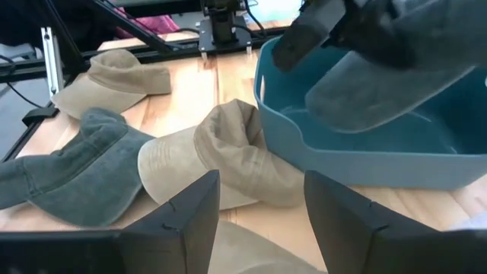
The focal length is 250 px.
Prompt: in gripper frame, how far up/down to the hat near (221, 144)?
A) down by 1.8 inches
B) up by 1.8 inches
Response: A)

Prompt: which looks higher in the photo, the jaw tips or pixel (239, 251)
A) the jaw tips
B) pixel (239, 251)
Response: A)

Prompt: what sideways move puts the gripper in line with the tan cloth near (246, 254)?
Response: Left by 0.3 inches

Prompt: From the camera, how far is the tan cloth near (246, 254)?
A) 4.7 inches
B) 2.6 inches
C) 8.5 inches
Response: C)

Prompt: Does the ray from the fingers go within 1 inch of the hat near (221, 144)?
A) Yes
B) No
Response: B)

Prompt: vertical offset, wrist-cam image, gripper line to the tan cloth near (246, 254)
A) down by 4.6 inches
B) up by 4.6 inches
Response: A)

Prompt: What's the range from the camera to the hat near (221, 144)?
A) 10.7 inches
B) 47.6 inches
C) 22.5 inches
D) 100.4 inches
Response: A)

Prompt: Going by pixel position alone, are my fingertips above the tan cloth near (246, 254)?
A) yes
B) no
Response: A)

